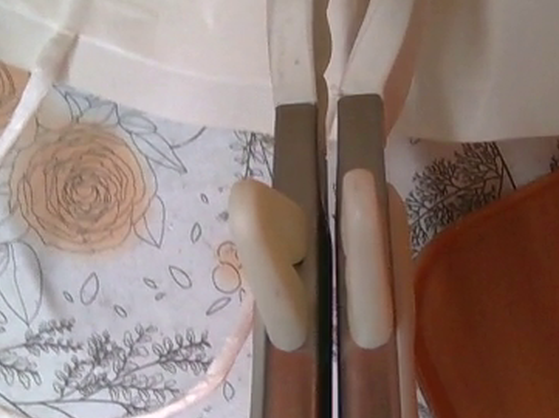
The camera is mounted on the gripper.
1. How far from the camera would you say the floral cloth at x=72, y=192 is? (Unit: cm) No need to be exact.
Maybe 19 centimeters.
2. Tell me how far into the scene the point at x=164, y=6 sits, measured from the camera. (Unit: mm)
Estimated at 184 millimeters.
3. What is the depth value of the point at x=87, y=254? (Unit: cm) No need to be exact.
I'd say 19 centimeters.
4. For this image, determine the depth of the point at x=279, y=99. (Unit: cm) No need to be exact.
10 centimeters or so.
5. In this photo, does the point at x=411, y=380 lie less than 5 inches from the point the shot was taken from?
yes
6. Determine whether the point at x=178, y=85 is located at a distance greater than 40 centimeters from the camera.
no
